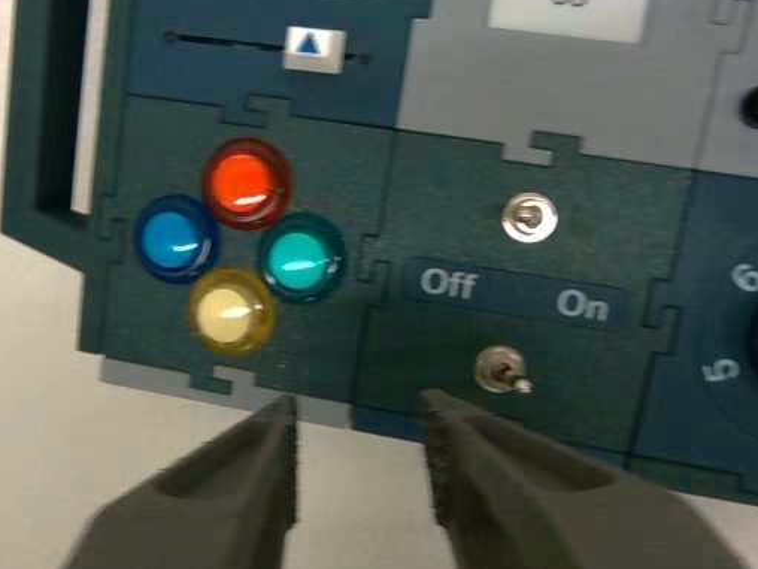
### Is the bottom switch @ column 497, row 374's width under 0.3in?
No.

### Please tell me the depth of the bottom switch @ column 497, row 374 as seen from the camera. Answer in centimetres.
23.4

